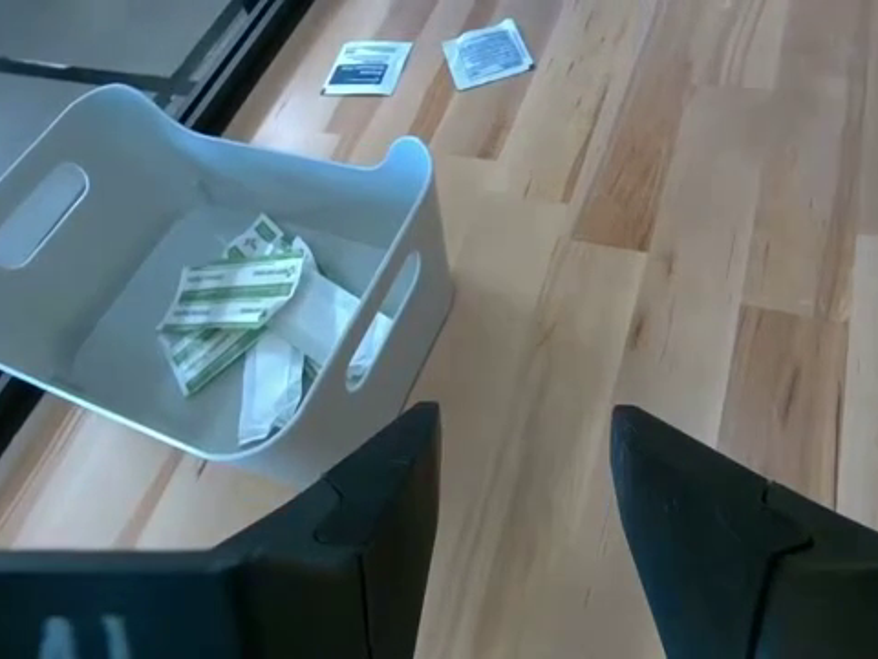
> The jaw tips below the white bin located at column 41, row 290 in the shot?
Yes.
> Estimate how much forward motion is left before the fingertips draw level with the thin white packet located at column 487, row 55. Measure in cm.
That'd be 31.2 cm.
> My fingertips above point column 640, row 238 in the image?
No.
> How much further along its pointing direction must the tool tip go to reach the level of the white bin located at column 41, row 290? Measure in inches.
6.9 in from the fingertips.
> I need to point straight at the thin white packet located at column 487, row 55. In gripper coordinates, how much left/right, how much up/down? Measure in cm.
The gripper should go 0.8 cm to the left and 9.4 cm up.
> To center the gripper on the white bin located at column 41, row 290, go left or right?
Left!
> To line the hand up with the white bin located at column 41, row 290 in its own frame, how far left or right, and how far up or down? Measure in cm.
The sideways and vertical offset from the gripper's axis to the white bin located at column 41, row 290 is 22.2 cm to the left and 2.0 cm down.
